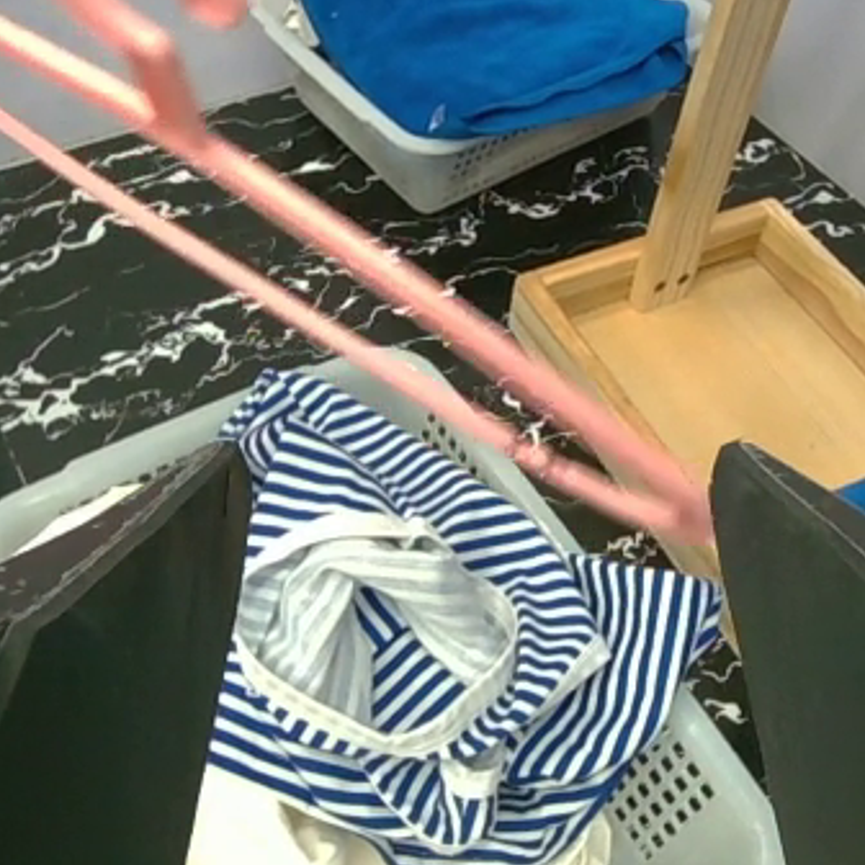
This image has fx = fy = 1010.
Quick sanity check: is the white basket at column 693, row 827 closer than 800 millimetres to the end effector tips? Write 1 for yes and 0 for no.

1

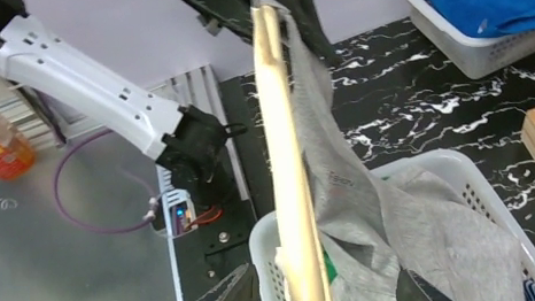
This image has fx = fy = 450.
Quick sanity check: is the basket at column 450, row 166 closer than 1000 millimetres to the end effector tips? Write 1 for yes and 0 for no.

1

